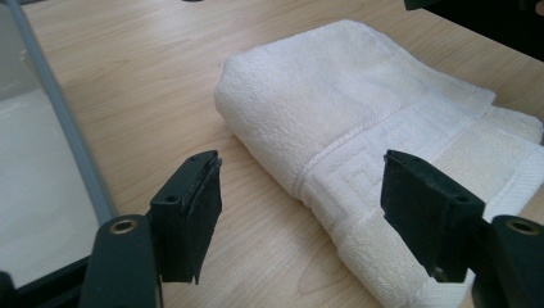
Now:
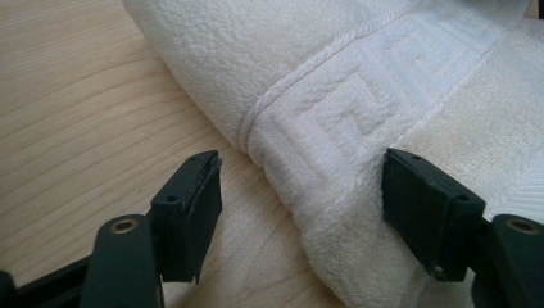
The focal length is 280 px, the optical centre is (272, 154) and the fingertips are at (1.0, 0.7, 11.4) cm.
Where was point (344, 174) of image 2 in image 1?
[360, 209]
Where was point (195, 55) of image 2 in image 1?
[266, 141]
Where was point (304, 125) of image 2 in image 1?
[333, 180]
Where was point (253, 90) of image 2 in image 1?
[302, 161]
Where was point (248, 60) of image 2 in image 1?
[298, 144]
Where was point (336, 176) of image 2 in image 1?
[354, 210]
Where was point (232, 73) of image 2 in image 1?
[289, 151]
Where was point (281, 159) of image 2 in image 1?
[320, 201]
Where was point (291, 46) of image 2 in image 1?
[324, 135]
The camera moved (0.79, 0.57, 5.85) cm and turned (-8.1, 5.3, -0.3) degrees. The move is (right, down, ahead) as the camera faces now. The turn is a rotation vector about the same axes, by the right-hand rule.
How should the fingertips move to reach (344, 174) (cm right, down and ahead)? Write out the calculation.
Match in image 1: (360, 209)
Lens distortion: small
Without the rotation = (360, 209) rotated by (8.1, -5.3, 0.3) degrees = (331, 168)
Disparity in x = 331 - 344 = -13 px
Pixels from centre = 331 - 272 = 59 px
Depth = (focal length × move right - pixels from centre × move ahead) / disparity = (280 × 0.79 - 59 × 5.85) / (-13) = (221.2 - 345.15) / (-13) = -123.95 / (-13) = 9.5 cm
Right of the camera = (x - centre x) × depth / focal length = (344 - 272) × 9.5 / 280 = 2.4 cm
Down from the camera = (y - centre y) × depth / focal length = (174 - 154) × 9.5 / 280 = 0.7 cm
Offset = (right, down, depth) - fingertips = (2.4, 0.7, 9.5) - (1.0, 0.7, 11.4) = (1.4, 0.0, -1.9) cm
If I closed now, would that point be between the fingertips? yes
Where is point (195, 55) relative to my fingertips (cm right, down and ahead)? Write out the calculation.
Match in image 1: (266, 141)
Lens distortion: small
Without the rotation = (266, 141) rotated by (8.1, -5.3, 0.3) degrees = (240, 100)
Disparity in x = 240 - 195 = 45 px
Pixels from centre = 240 - 272 = -32 px
Depth = (focal length × move right - pixels from centre × move ahead) / disparity = (280 × 0.79 - (-32) × 5.85) / 45 = (221.2 - (-187.2)) / 45 = 408.4 / 45 = 9.1 cm
Right of the camera = (x - centre x) × depth / focal length = (195 - 272) × 9.1 / 280 = -2.5 cm
Down from the camera = (y - centre y) × depth / focal length = (55 - 154) × 9.1 / 280 = -3.2 cm
Offset = (right, down, depth) - fingertips = (-2.5, -3.2, 9.1) - (1.0, 0.7, 11.4) = (-3.5, -3.9, -2.3) cm
If I closed now, would that point be between the fingertips? no
